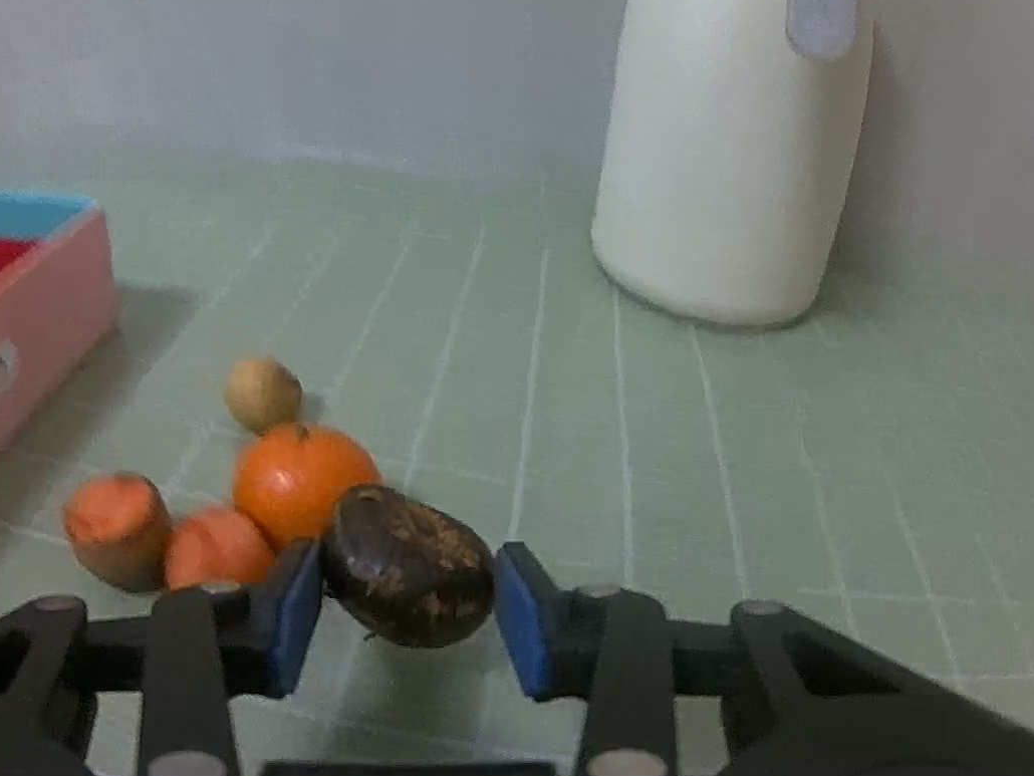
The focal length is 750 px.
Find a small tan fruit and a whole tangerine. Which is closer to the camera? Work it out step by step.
Small tan fruit: at (260, 393), depth ~ 25.6 cm
Whole tangerine: at (303, 480), depth ~ 20.0 cm
Comparison: 20.0 < 25.6
Closer: whole tangerine
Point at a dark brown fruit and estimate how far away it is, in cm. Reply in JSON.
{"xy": [411, 565], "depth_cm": 13.1}
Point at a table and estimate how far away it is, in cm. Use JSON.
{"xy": [880, 503], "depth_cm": 24.5}
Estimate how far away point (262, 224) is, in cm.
42.8
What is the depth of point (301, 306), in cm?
34.8
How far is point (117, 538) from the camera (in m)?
0.189
